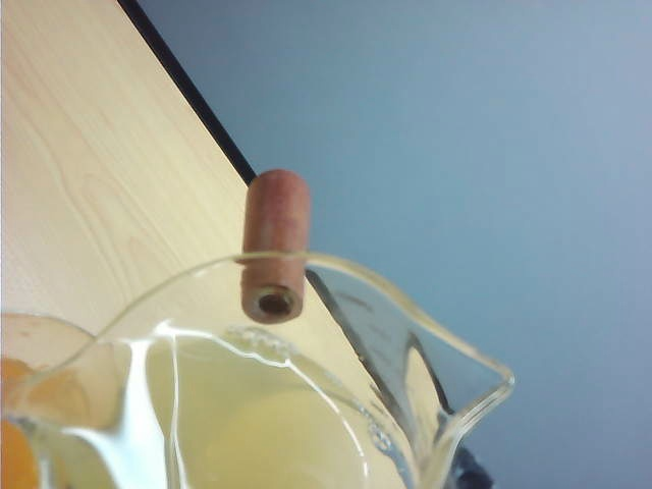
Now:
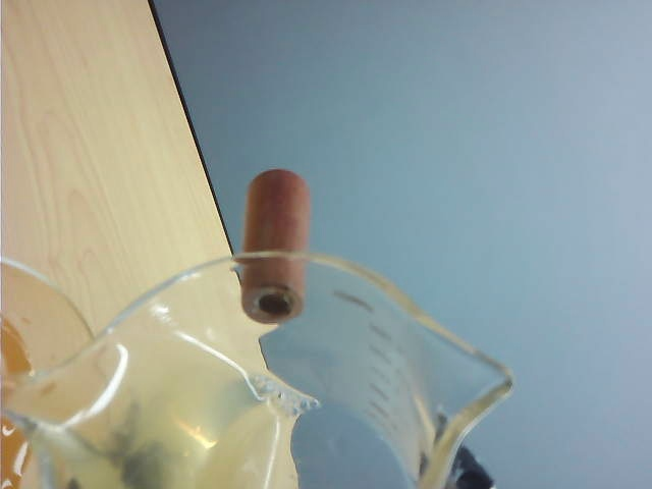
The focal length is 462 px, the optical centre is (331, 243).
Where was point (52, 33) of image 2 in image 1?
[70, 103]
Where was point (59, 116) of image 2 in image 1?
[98, 176]
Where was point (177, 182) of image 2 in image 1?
[223, 203]
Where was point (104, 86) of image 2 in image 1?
[131, 136]
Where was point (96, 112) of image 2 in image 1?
[130, 162]
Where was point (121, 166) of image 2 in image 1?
[167, 204]
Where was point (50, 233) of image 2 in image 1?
[120, 282]
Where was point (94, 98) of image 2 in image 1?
[125, 150]
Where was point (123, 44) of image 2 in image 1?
[137, 92]
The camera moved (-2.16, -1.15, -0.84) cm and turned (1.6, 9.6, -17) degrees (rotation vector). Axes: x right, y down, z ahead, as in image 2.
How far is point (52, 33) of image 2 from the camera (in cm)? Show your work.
Same point in image 1: (70, 103)
Lens distortion: small
Corrected for the turn = (70, 103) rotated by (-1.6, -9.6, 17) degrees = (20, 13)
Parallax in x = 20 - 52 = -32 px
Pixels from centre = 20 - 331 = -311 px
Depth = (focal length × move right - pixels from centre × move ahead) / parallax = (462 × (-2.16) - (-311) × (-0.84)) / (-32) = (-997.92 - 261.24) / (-32) = -1259.16 / (-32) = 39.3 cm
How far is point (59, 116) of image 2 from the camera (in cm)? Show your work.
Same point in image 1: (98, 176)
Lens distortion: small
Corrected for the turn = (98, 176) rotated by (-1.6, -9.6, 17) degrees = (26, 99)
Parallax in x = 26 - 59 = -33 px
Pixels from centre = 26 - 331 = -305 px
Depth = (focal length × move right - pixels from centre × move ahead) / parallax = (462 × (-2.16) - (-305) × (-0.84)) / (-33) = (-997.92 - 256.2) / (-33) = -1254.12 / (-33) = 38.0 cm
